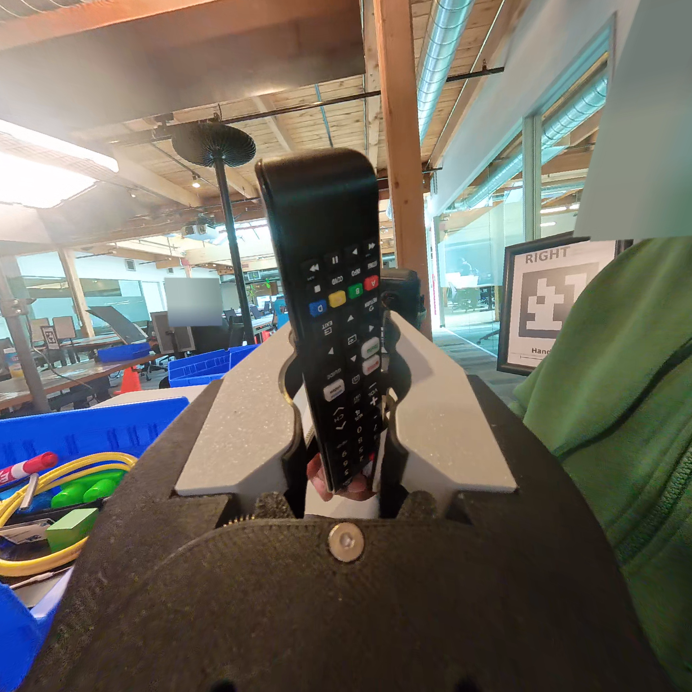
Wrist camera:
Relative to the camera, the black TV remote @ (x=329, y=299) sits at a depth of 99 millimeters.
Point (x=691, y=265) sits 236 millimeters from the camera.
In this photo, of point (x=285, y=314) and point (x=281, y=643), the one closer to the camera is point (x=281, y=643).
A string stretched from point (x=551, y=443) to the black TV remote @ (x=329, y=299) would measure 276 millimeters.
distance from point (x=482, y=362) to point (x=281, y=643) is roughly 4003 millimeters
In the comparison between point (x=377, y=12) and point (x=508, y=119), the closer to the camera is point (x=377, y=12).
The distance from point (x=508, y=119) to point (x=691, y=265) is 3567 millimeters.
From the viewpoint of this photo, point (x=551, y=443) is 266 millimeters away.
